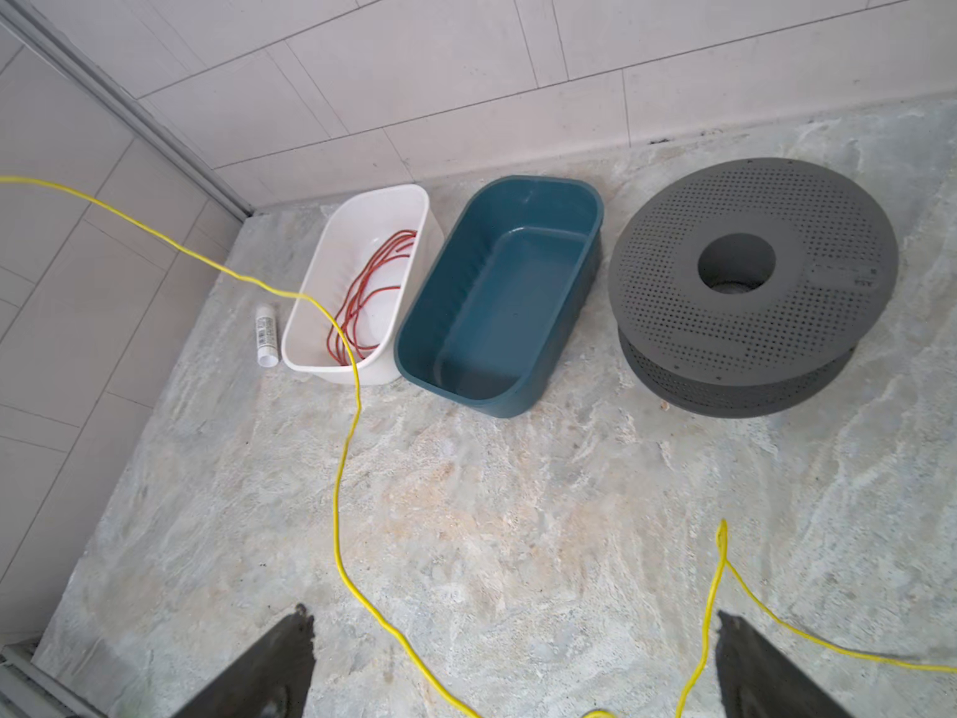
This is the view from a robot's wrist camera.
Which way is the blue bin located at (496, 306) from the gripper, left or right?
My answer: left.
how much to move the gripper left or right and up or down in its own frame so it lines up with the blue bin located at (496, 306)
It's 1.1 cm left and 4.0 cm down.
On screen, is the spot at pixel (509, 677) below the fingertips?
Yes.
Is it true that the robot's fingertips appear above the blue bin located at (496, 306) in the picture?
No.
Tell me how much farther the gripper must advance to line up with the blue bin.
Looks like 42.0 cm.
